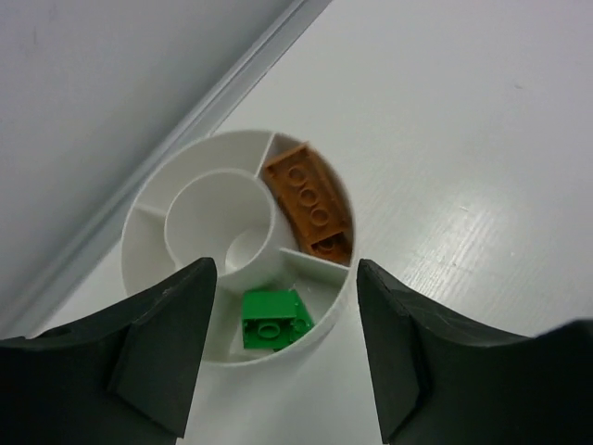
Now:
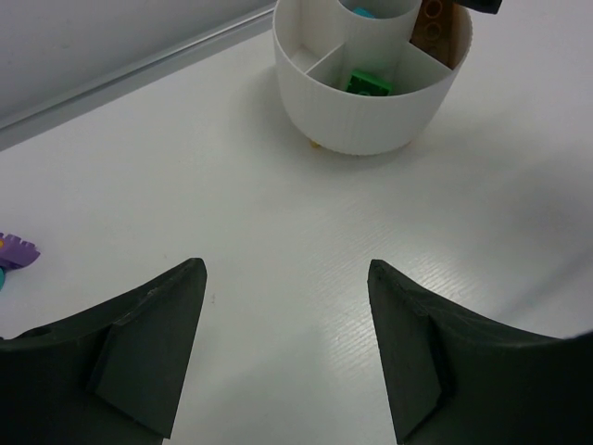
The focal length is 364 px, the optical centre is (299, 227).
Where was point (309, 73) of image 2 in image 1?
hidden
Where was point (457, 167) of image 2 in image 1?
hidden
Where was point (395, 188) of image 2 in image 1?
[345, 363]
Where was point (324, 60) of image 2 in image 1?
hidden
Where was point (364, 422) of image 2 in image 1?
out of view
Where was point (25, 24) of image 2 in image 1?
out of view
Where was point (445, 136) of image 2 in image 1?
hidden
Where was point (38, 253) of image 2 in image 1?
out of view
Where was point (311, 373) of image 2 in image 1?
out of view
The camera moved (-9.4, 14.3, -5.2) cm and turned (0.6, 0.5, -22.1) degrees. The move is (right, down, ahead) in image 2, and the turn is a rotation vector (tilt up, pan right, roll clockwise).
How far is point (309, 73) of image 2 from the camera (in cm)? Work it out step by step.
In image 1: hidden, so can't triangulate
Depth ≈ 24.9 cm
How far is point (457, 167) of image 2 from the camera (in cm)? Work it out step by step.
In image 1: hidden, so can't triangulate
Depth ≈ 32.7 cm
